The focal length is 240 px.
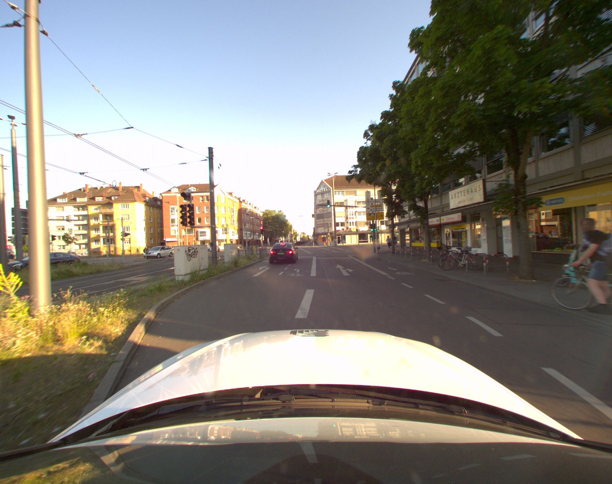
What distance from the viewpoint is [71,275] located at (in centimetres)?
1322

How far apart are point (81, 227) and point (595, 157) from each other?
324 ft

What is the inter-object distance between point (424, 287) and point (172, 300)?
771 centimetres

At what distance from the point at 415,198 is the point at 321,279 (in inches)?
359

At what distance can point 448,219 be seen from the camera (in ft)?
56.4

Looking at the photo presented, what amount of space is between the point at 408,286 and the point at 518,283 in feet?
11.3

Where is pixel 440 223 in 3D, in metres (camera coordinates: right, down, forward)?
(11.13, -1.50, 19.55)

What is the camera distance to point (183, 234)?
69419mm

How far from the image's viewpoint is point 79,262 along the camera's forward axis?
1796cm

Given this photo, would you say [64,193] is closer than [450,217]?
No

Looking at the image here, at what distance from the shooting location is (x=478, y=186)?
44.6 feet

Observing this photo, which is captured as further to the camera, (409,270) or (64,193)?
(64,193)

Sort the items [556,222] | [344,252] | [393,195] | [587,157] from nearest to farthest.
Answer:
[587,157] → [556,222] → [393,195] → [344,252]

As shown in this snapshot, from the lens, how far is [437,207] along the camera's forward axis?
21.8 meters

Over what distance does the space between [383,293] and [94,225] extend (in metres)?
89.1

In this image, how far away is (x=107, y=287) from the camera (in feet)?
29.7

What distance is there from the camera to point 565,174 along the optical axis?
10.5 meters

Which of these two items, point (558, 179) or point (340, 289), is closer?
point (340, 289)

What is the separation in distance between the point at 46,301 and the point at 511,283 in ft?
39.6

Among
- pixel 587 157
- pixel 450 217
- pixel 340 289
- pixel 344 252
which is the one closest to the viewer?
pixel 340 289

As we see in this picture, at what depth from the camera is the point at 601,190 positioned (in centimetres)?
788

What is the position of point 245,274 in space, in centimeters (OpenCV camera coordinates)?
(-293, 155, 1153)

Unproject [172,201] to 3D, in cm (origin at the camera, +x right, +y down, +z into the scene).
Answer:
(-3818, -1142, 6791)
